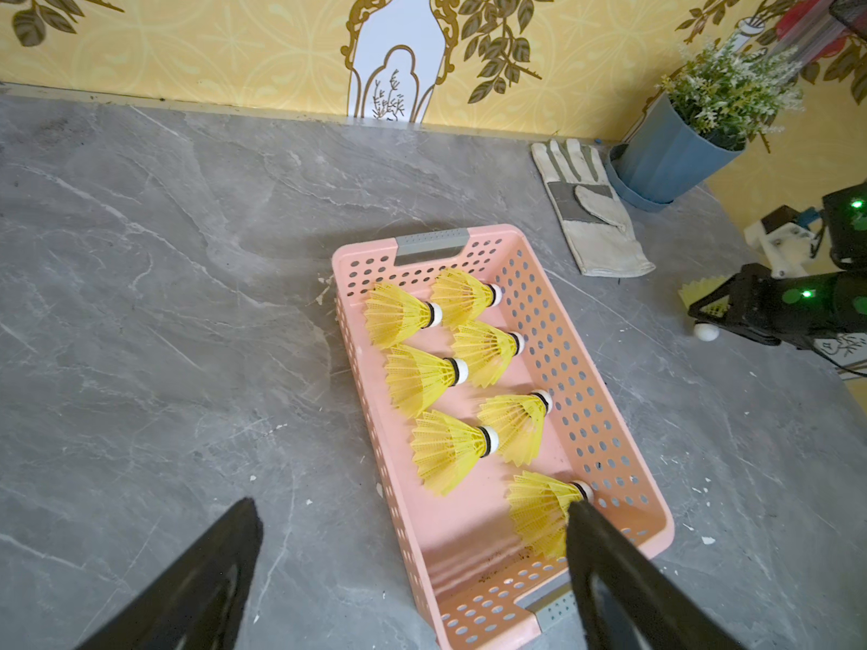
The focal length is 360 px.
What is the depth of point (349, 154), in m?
0.493
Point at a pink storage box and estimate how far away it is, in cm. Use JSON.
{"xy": [470, 565], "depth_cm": 31.4}
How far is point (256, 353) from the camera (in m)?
0.345
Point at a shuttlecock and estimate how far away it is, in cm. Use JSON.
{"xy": [448, 445], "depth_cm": 31.4}
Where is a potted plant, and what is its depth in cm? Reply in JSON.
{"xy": [726, 93], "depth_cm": 48.1}
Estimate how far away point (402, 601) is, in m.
0.290
